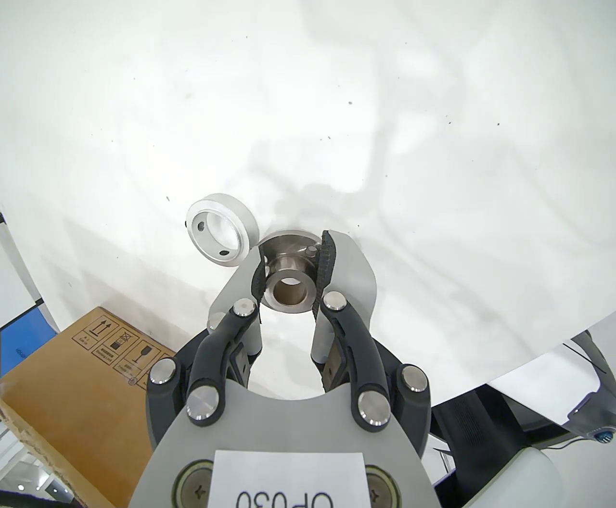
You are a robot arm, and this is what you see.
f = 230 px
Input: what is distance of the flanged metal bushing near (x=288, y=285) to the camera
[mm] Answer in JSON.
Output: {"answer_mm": 122}
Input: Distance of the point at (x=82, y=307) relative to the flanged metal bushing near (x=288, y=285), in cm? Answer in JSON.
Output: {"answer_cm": 44.1}
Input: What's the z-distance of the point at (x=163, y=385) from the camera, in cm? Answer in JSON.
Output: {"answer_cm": 6.7}
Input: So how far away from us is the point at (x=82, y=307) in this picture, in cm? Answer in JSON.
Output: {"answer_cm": 37.1}
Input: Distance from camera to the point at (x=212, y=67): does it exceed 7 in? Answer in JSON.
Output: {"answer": false}
